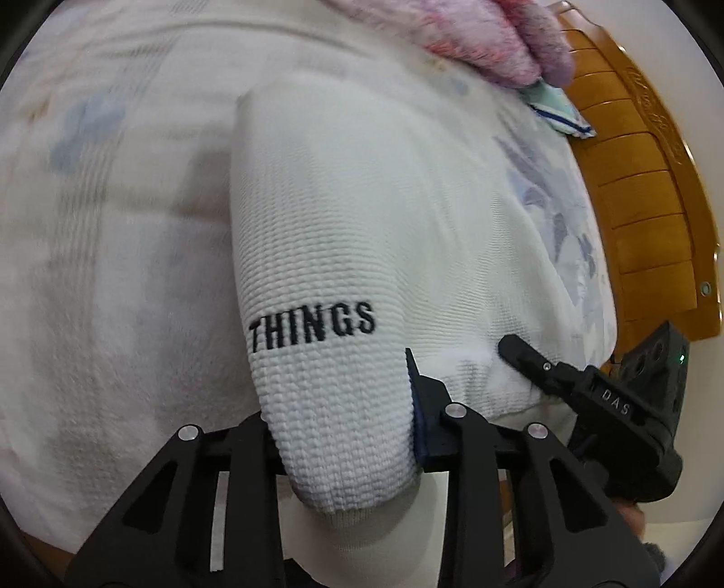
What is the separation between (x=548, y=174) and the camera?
565mm

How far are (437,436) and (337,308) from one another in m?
0.049

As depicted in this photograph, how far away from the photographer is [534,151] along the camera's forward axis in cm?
54.2

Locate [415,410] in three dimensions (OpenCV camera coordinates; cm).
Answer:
(1.7, 3.8, 8.3)

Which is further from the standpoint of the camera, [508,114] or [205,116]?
[508,114]

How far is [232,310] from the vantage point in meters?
0.172

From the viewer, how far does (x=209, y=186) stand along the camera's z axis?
0.175m

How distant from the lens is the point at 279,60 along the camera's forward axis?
220 mm

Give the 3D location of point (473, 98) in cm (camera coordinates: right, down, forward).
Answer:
(22.7, -39.8, 42.6)

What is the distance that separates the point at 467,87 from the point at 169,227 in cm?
58.6

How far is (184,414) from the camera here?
144 mm

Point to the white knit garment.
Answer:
(344, 253)

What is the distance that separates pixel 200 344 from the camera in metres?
0.158

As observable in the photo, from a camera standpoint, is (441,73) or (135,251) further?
(441,73)

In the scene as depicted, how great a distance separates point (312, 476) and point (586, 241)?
0.933m

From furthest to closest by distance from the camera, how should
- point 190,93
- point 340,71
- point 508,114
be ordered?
point 508,114 > point 340,71 > point 190,93

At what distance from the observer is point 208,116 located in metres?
0.176
